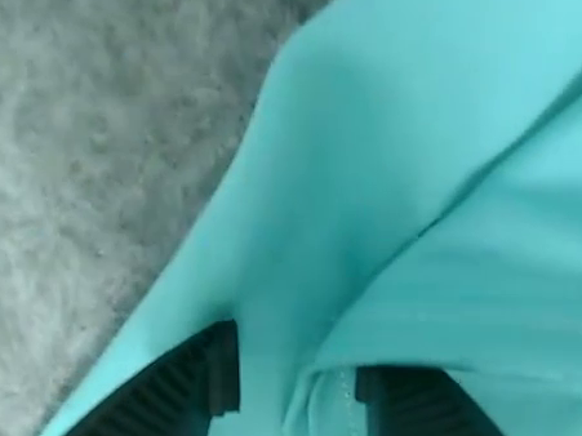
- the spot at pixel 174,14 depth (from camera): 10.9 cm
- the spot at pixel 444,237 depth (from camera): 12.1 cm
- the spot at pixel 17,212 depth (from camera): 11.9 cm
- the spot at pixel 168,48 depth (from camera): 11.0 cm
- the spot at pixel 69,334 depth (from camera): 12.7 cm
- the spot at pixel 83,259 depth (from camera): 12.2 cm
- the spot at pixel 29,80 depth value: 11.2 cm
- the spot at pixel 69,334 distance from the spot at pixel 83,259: 1.8 cm
